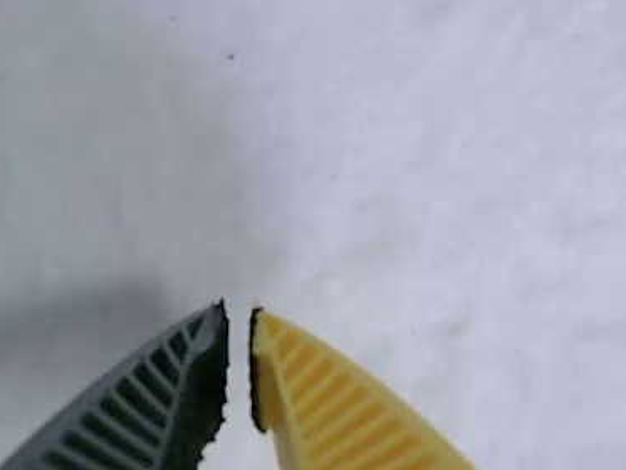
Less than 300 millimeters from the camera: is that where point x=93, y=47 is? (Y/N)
Y
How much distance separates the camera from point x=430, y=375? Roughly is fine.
15 centimeters
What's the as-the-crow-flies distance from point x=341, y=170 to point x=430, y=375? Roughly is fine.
4 centimeters
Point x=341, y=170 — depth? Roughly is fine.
15 centimeters
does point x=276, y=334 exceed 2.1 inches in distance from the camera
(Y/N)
Y
